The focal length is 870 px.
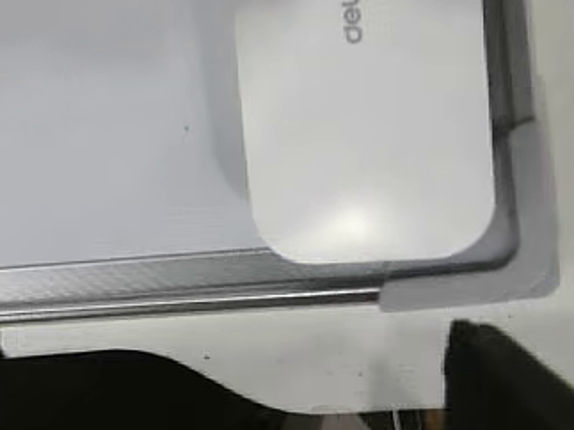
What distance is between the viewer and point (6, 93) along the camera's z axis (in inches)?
10.33

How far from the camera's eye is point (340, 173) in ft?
0.732

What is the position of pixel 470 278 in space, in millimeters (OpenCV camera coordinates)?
(50, 17, 242)

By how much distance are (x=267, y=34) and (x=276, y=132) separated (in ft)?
0.081

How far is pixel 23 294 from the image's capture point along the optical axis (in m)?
0.267

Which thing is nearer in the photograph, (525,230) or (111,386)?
(525,230)

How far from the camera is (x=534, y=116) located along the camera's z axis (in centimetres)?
24.0

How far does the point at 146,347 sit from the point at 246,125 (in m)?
0.087

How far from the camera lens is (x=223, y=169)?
0.255 meters

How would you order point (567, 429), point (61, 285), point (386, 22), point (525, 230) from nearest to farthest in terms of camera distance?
point (567, 429) → point (386, 22) → point (525, 230) → point (61, 285)

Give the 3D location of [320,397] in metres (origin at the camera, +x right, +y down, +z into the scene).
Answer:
(0.010, 0.056, 0.271)

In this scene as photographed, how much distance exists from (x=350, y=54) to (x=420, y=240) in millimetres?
50

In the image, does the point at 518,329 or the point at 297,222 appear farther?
the point at 518,329

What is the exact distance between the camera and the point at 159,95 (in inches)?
10.10

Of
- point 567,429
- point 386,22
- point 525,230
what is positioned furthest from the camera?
point 525,230

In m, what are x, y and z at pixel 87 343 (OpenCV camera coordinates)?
(-0.062, 0.040, 0.270)

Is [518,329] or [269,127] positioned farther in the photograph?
[518,329]

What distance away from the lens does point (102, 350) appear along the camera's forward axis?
0.279 metres

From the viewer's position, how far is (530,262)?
240mm

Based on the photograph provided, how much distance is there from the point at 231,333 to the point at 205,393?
0.025 meters

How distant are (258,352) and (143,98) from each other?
8.6cm

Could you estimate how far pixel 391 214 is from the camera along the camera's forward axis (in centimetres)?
22.4

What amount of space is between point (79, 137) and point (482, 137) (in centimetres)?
11.9
